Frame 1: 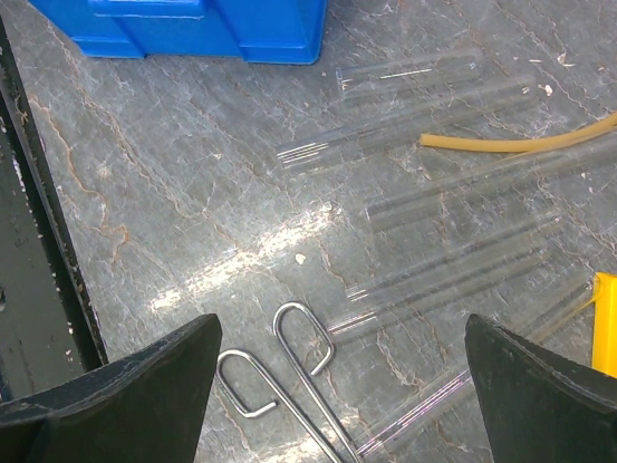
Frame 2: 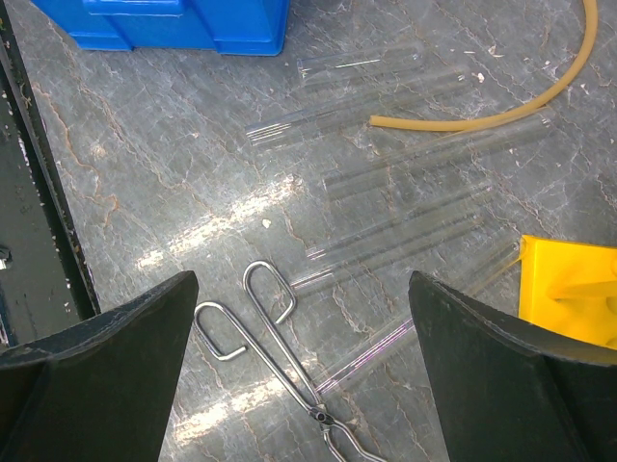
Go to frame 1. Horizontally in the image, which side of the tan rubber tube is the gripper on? left
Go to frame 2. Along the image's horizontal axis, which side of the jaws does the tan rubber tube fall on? right
